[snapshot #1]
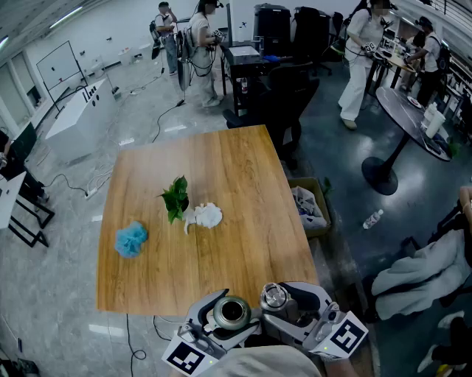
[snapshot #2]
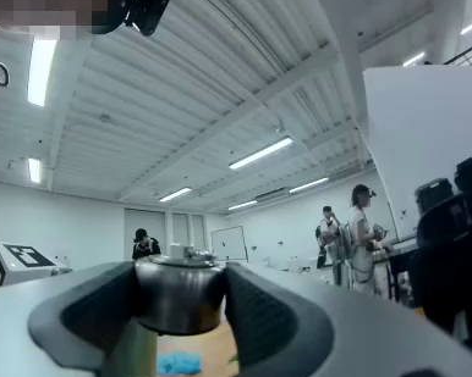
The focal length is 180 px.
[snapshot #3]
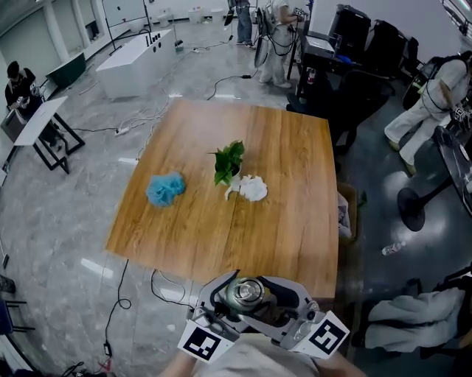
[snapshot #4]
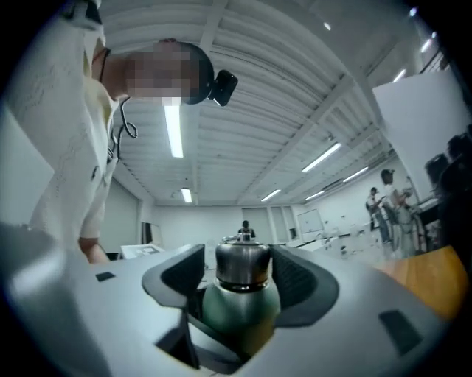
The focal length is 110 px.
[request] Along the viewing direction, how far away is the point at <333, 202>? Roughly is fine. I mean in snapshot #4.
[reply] 12ft.
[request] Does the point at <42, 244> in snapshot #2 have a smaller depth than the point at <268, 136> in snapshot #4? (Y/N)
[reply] N.
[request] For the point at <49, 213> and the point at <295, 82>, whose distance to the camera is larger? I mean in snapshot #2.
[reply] The point at <49, 213>.
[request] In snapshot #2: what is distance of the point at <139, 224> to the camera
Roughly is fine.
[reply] 13ft.
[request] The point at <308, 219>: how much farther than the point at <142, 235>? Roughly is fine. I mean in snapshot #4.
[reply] 3ft.
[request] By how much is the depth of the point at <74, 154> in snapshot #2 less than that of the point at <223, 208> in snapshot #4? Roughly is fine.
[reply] 7ft.
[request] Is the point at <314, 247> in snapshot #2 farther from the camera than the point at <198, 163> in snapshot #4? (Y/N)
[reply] Y.
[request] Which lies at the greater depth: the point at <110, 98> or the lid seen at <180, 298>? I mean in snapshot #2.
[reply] The point at <110, 98>.
